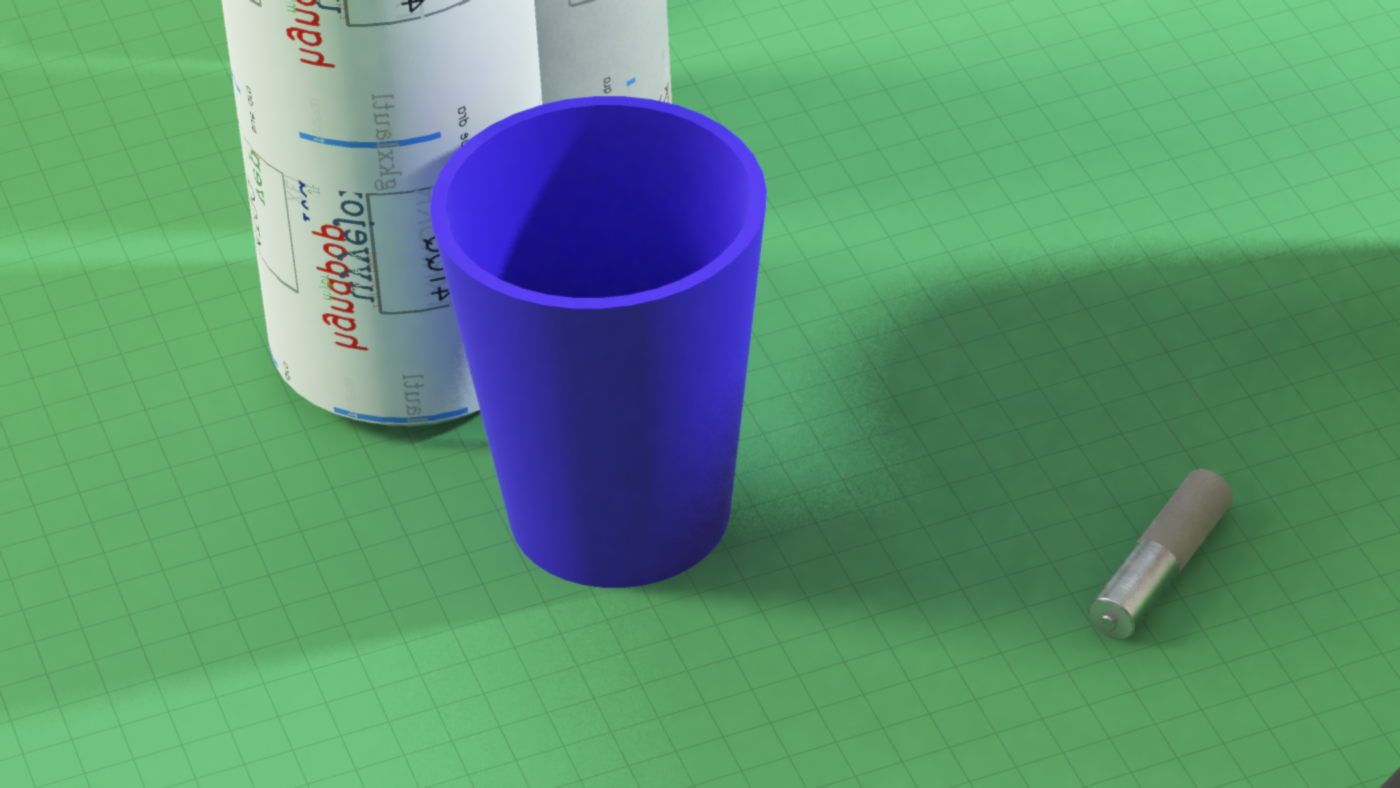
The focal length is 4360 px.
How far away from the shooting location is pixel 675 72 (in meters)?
1.013

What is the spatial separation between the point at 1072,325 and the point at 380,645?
17.2 centimetres

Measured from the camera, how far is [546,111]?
86.8cm

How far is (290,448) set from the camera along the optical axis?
0.920 m

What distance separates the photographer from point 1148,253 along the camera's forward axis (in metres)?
0.957

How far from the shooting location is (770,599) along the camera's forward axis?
0.881 metres

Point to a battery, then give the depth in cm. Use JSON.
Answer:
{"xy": [1160, 554], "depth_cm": 87.2}

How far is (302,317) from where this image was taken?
905mm

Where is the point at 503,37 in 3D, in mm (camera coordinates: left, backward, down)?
(39, -866, -71)

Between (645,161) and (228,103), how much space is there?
0.553ft

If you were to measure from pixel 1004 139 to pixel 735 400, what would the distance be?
15.0 centimetres

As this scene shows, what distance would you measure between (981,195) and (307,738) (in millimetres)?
215

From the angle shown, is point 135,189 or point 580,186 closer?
point 580,186

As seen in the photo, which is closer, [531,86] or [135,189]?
[531,86]

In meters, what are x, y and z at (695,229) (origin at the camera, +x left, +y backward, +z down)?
(0.001, -0.877, -0.033)

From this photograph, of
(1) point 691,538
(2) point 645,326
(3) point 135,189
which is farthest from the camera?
(3) point 135,189

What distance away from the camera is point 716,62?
39.95 inches

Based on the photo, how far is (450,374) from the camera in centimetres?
90.8
